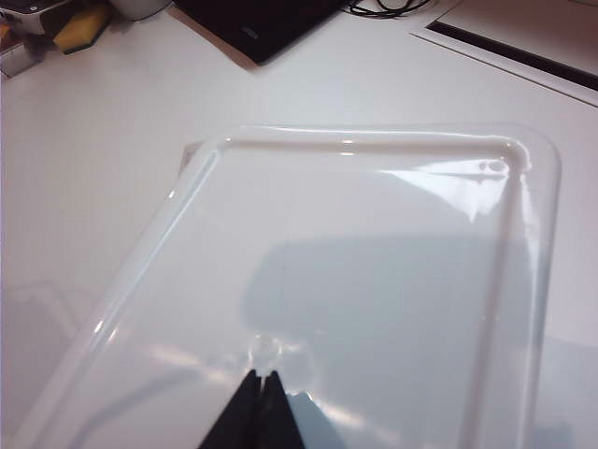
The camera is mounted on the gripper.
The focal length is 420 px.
Tell me how far into the scene the spot at [540, 100] sits, measured from the camera. (Unit: inches) Use a full sentence. From the lens, the spot at [540, 100] is about 13.5 inches away.
How far away from the viewer does the spot at [347, 61] sit (inches)? Use a full sentence. From the viewpoint of this photo, the spot at [347, 61] is 18.6 inches away.
depth of the spot at [114, 234]
(Unit: inches) Use a full sentence. Along the camera's viewing axis, the spot at [114, 234] is 17.0 inches out.
How far does the camera sit from the spot at [559, 156] (inches)? Tell me briefly. The scene depth at the spot at [559, 156] is 12.1 inches.
